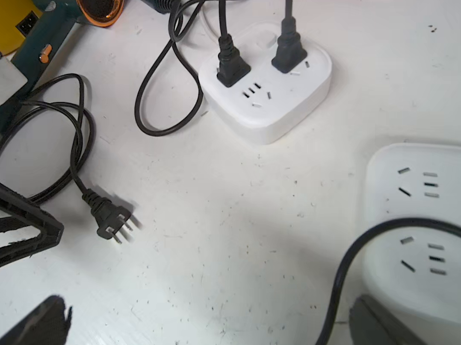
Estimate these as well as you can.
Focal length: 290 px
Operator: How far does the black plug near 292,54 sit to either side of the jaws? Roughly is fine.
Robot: Right: 7 centimeters.
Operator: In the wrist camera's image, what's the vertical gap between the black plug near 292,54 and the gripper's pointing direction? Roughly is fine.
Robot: Up: 5 centimeters.
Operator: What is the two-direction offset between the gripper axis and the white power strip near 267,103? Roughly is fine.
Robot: Right: 5 centimeters, up: 1 centimeter.
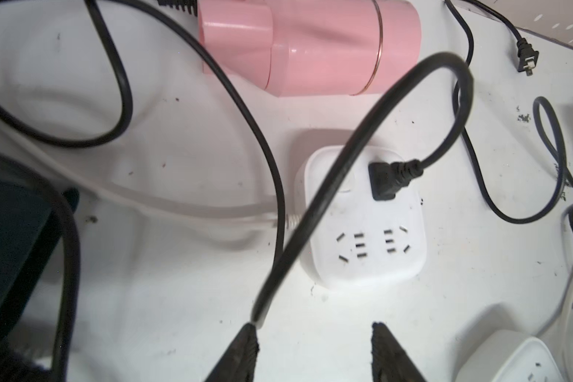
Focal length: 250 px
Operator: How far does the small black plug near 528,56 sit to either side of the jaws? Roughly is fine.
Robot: Right: 28 centimeters.
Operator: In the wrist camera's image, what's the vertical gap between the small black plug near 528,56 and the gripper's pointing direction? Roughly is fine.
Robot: Up: 9 centimeters.
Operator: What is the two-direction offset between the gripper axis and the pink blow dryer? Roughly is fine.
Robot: Left: 0 centimeters, up: 10 centimeters.
